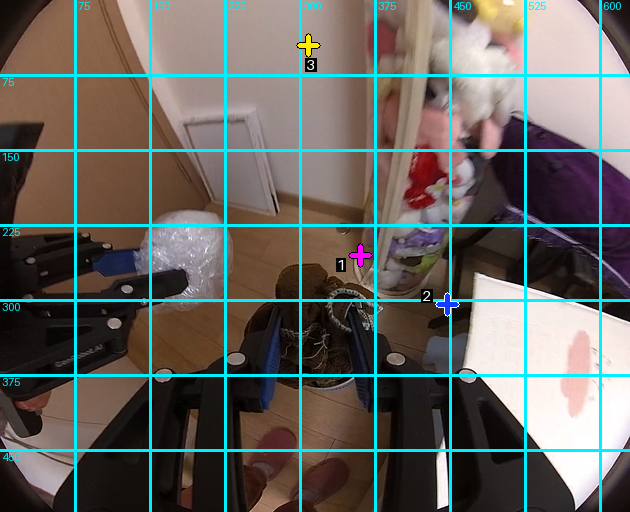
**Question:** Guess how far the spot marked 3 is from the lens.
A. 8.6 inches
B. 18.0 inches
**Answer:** B

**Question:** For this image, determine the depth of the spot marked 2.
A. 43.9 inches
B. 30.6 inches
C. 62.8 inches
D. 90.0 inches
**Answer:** B

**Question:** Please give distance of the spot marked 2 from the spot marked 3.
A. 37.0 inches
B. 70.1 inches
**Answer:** A

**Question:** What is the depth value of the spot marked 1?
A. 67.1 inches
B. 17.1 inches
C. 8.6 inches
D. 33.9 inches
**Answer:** D

